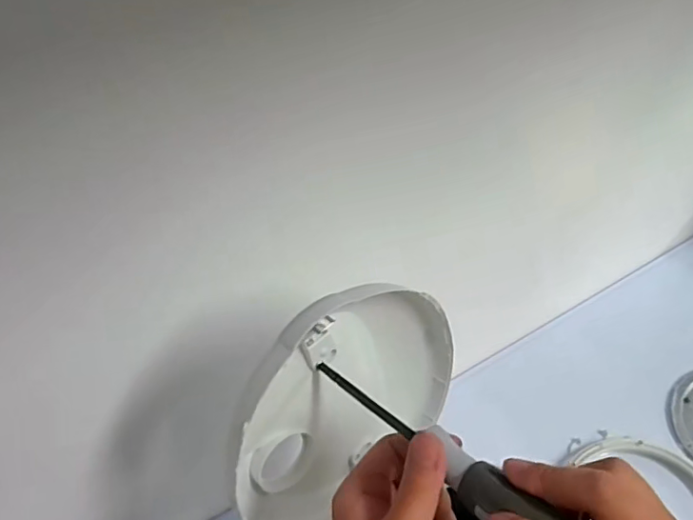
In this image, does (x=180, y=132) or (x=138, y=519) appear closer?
(x=138, y=519)

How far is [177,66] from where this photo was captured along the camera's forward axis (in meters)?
0.76

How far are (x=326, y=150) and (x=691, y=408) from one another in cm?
62.4

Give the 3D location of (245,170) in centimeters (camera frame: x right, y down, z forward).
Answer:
(-14.4, -12.9, 81.3)

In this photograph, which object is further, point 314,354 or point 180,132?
point 180,132

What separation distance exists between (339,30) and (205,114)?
0.739 ft

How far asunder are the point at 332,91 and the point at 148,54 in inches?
9.99

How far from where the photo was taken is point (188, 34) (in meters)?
0.76

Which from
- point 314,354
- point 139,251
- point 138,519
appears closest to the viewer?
point 314,354

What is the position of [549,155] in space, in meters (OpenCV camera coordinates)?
(0.288, -0.148, 0.766)

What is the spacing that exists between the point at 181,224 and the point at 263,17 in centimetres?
30.7

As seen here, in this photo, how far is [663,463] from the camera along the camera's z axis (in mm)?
633

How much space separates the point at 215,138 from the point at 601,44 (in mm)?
533

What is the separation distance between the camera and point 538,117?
76.9 centimetres

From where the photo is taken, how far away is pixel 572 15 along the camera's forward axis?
71.4 centimetres

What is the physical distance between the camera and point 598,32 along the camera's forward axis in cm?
70.5

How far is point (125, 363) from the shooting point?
69.0cm

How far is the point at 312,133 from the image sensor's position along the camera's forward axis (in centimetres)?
83.8

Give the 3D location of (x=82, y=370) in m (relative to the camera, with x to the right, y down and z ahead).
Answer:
(-0.297, 0.126, 0.650)

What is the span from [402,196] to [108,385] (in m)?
0.47

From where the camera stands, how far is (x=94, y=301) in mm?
673

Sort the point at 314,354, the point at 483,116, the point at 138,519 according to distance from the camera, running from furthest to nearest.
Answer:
the point at 483,116 → the point at 138,519 → the point at 314,354
